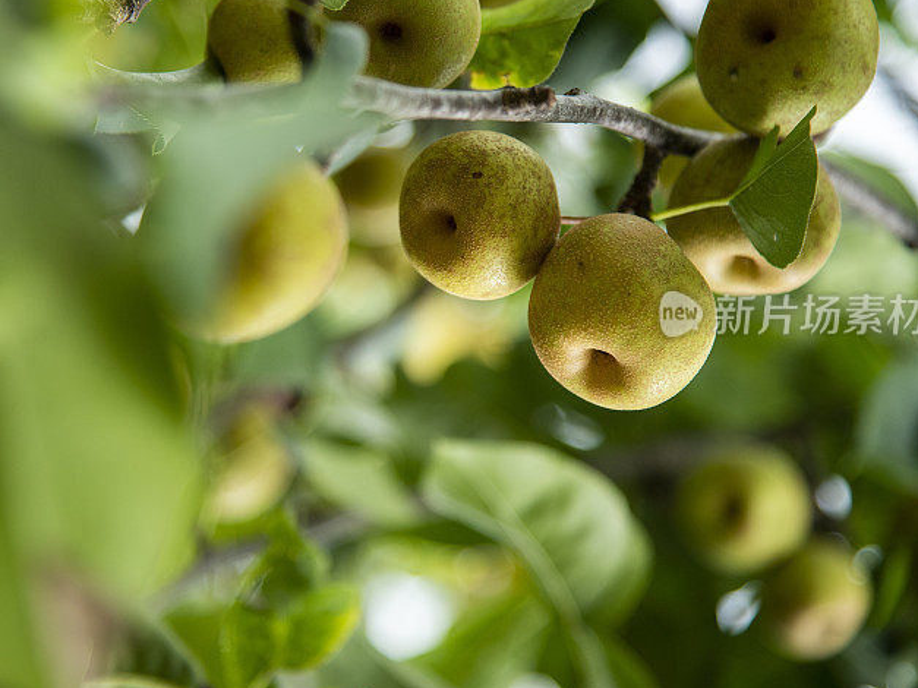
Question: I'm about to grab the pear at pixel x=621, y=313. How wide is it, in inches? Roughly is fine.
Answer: Something like 3 in.

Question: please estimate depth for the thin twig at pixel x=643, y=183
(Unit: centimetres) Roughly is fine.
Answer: It's roughly 54 cm from the lens.

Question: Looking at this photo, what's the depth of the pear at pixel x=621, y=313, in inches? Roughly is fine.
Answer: 19 in.

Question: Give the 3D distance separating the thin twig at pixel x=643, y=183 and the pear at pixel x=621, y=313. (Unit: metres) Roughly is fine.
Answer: Just about 0.09 m.

